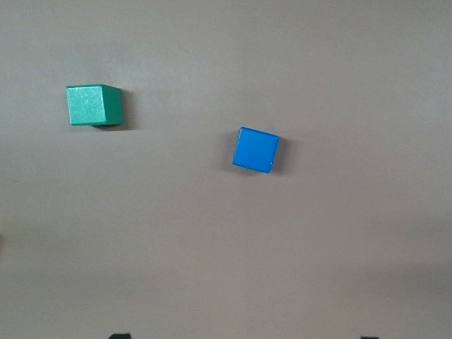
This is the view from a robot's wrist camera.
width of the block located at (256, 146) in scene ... 5.0 cm.
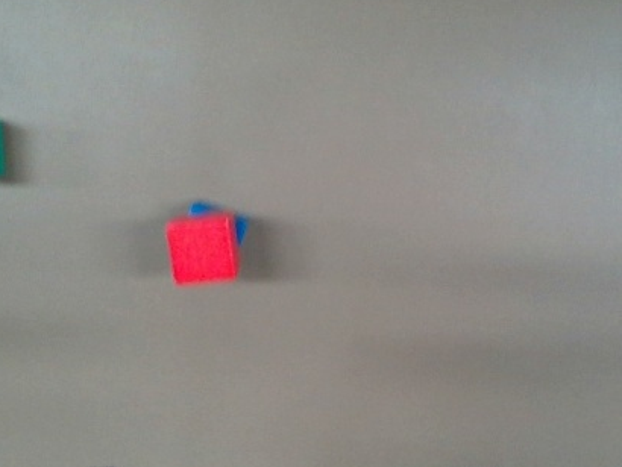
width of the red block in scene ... 5.4 cm.
